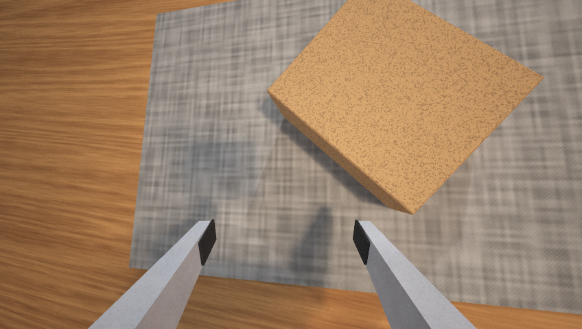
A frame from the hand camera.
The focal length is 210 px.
1. Camera-to-box @ (399, 96) range in inches? No need to be exact.
About 5 inches
2. Estimate depth: point (503, 226). Answer in inches. No need to be exact.
About 6 inches
3. Out of point (25, 220) and point (429, 245), which one is the farther away?
Point (25, 220)
4. Depth to point (300, 210), please. Answer in inches. No need to be exact.
About 7 inches
5. In this picture, how far from the camera is point (570, 92) in inches? No need to be exact.
About 6 inches
6. So how far away from us is point (511, 266) in this picture in inches? No need to be exact.
About 5 inches
7. Find the depth of point (533, 126). Answer in inches. No need to be exact.
About 6 inches
8. Estimate how far the box @ (399, 96) lies from point (533, 126) in the physical scene. Answer in inches. No need to be exact.
About 4 inches
